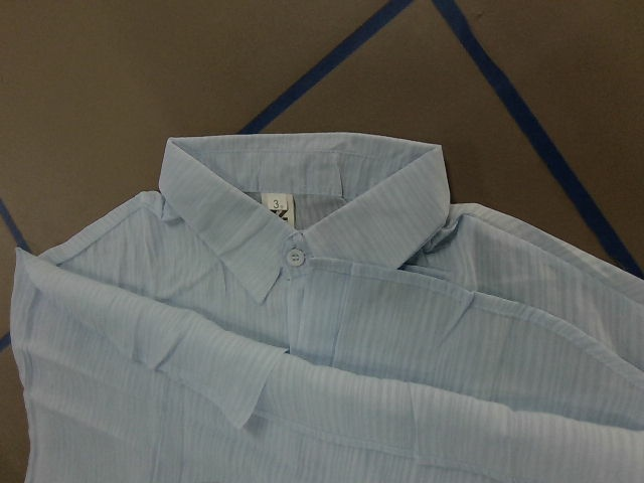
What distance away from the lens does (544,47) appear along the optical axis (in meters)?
0.264

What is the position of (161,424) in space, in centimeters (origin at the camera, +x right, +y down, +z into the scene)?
(-13.3, 15.1, 38.2)

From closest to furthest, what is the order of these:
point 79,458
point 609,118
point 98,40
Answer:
point 609,118 < point 98,40 < point 79,458

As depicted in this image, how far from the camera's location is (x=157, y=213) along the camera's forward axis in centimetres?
35.6

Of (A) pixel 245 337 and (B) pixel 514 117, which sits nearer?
(B) pixel 514 117

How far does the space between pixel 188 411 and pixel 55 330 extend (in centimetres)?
14.6

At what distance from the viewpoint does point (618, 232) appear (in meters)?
0.260

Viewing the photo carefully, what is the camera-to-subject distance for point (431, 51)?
0.285 meters

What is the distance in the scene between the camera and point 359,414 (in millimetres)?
313

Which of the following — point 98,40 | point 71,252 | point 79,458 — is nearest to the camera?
point 98,40

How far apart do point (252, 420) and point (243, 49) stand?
0.269 metres

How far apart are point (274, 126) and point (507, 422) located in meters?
0.244

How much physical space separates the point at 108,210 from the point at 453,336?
28.1 centimetres

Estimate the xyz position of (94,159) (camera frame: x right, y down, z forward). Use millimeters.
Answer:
(-186, -65, 377)

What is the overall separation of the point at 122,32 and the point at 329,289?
253 mm

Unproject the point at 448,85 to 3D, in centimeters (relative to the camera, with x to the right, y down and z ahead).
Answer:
(7.6, -9.4, 28.3)

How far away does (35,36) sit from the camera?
388 mm

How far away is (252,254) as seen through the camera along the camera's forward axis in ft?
1.103

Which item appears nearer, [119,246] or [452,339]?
[452,339]

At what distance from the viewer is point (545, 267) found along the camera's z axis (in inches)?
10.81

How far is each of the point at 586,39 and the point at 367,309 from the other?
7.98 inches

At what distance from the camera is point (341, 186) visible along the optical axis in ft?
1.012

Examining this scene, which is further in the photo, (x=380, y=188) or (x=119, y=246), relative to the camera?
(x=119, y=246)
